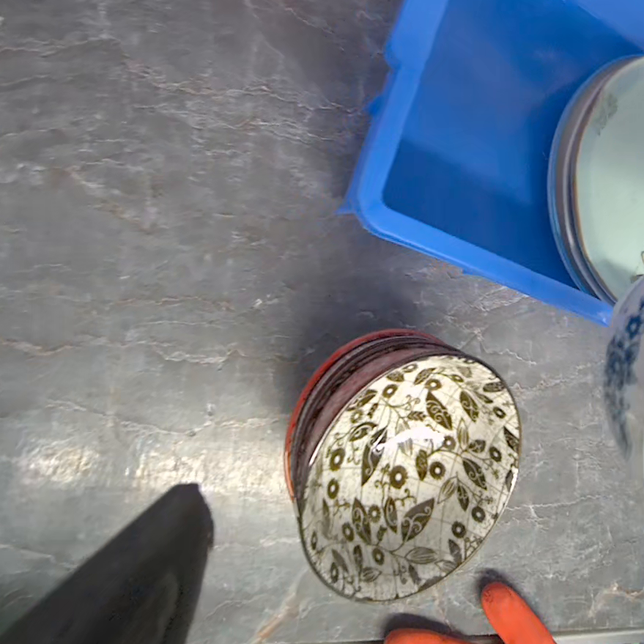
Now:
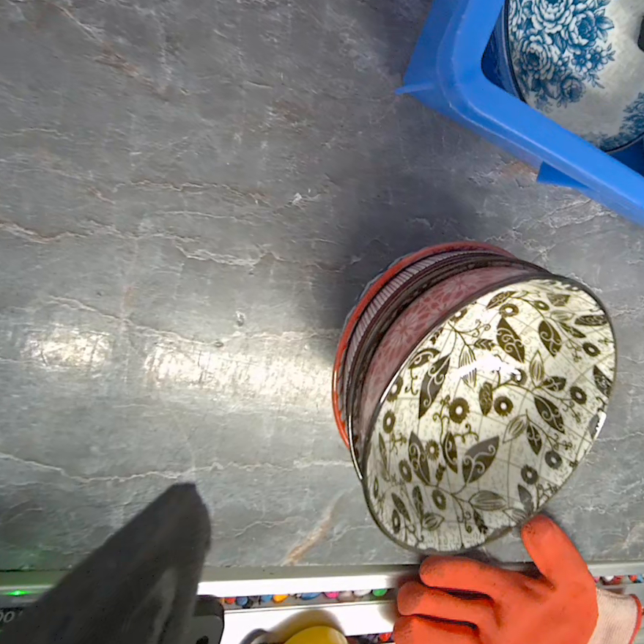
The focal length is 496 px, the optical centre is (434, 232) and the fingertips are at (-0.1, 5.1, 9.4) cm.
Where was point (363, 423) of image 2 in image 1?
[302, 486]
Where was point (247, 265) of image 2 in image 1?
[216, 362]
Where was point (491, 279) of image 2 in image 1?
[398, 358]
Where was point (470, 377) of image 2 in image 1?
[407, 446]
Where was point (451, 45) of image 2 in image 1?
[357, 185]
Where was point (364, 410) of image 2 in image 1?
[302, 475]
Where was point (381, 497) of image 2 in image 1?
[319, 550]
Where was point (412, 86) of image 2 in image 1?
[344, 209]
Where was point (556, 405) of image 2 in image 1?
[479, 465]
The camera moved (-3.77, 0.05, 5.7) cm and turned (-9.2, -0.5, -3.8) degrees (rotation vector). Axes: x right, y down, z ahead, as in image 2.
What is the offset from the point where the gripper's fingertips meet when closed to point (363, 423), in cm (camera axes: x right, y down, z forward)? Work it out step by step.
Same point in image 1: (302, 486)
Lens distortion: small
Without the rotation = (302, 486) rotated by (9.2, 0.5, 3.8) degrees = (302, 384)
Disparity in x = 302 - 363 = -61 px
Pixels from centre = 302 - 434 = -132 px
Depth = (focal length * move right - pixels from centre * move ahead) / disparity = (496 * (-3.77) - (-132) * 5.7) / (-61) = (-1869.92 - (-752.4)) / (-61) = -1117.52 / (-61) = 18.3 cm
Right of the camera: about -2.6 cm
Down from the camera: about 6.6 cm
From the fingertips = (right, down, depth) - fingertips = (-2.6, 6.6, 18.3) - (-0.1, 5.1, 9.4) = (-2.5, 1.5, 8.9) cm
Between the fingers? no
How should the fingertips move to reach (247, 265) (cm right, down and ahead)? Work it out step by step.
Same point in image 1: (216, 362)
Lens distortion: small
Without the rotation = (216, 362) rotated by (9.2, 0.5, 3.8) degrees = (221, 265)
Disparity in x = 221 - 247 = -26 px
Pixels from centre = 221 - 434 = -213 px
Depth = (focal length * move right - pixels from centre * move ahead) / disparity = (496 * (-3.77) - (-213) * 5.7) / (-26) = (-1869.92 - (-1214.1)) / (-26) = -655.82 / (-26) = 25.2 cm
Right of the camera = (x - centre x) * depth / focal length = (247 - 434) * 25.2 / 496 = -9.5 cm
Down from the camera = (y - centre y) * depth / focal length = (265 - 232) * 25.2 / 496 = 1.7 cm
From the fingertips = (right, down, depth) - fingertips = (-9.5, 1.7, 25.2) - (-0.1, 5.1, 9.4) = (-9.4, -3.4, 15.8) cm
Between the fingers? no
